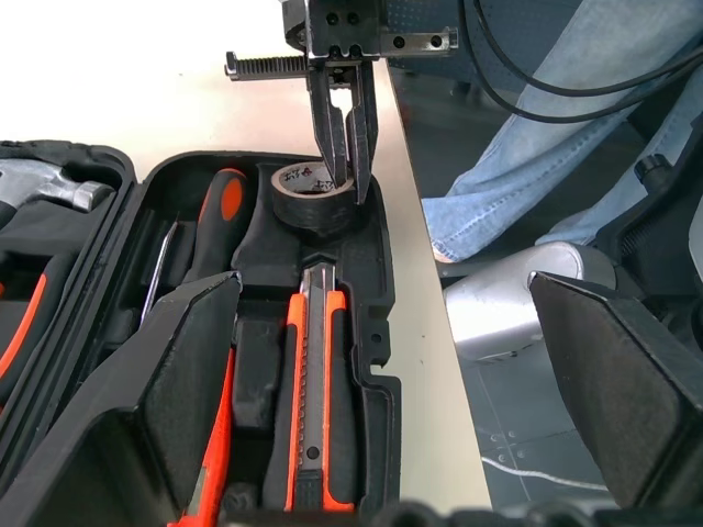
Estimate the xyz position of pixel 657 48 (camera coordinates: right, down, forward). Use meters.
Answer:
(0.423, -0.298, 0.594)

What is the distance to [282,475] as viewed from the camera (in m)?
0.167

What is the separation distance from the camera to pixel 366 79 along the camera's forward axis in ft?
0.745

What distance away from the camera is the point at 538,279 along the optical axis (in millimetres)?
102

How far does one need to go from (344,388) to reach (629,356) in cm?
13.3

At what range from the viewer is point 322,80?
229 millimetres

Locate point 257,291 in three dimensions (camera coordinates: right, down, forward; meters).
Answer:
(-0.049, 0.014, 0.227)

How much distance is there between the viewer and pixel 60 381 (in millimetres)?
179

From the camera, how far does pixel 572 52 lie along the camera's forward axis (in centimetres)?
64.9

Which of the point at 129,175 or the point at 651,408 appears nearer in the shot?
the point at 651,408

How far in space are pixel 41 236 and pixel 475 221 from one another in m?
0.807

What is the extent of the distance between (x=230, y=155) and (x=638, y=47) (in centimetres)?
62.2

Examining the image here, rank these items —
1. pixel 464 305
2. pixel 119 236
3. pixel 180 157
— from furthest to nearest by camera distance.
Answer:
1. pixel 464 305
2. pixel 180 157
3. pixel 119 236

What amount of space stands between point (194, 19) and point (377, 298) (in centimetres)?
36.1

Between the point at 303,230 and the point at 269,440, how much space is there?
11.0cm

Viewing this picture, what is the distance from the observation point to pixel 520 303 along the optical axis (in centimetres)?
41.3

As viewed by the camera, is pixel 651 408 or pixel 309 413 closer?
pixel 651 408

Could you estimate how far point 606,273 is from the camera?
1.292 ft

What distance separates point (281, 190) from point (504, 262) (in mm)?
289

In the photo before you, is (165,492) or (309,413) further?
(309,413)

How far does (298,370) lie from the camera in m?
0.191

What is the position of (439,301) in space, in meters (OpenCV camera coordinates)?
(0.050, 0.021, 0.247)

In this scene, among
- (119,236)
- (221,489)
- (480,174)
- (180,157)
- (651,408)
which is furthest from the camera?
(480,174)
